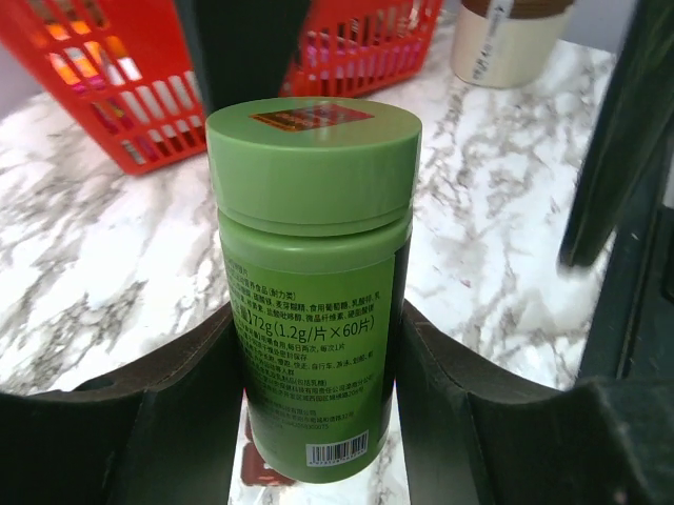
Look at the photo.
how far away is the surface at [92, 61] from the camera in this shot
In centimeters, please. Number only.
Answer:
32.8
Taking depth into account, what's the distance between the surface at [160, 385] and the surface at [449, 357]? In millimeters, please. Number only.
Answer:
60
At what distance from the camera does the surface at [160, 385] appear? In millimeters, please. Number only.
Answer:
75
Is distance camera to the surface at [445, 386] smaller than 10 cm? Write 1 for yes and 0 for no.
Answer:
1
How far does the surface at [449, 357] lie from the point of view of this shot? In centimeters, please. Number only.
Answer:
9.2
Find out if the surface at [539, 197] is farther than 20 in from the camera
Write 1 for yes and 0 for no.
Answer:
0
